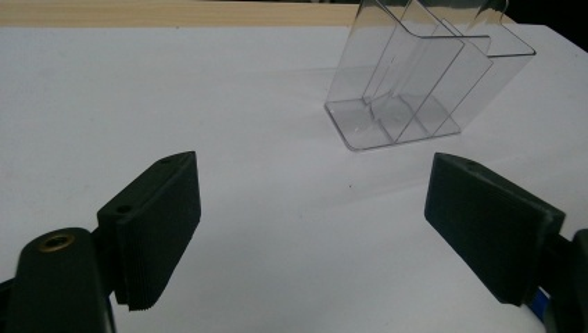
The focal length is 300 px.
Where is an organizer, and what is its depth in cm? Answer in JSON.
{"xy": [433, 57], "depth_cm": 18.3}
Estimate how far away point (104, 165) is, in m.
0.195
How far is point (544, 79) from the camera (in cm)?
38.9
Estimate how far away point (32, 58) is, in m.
0.239
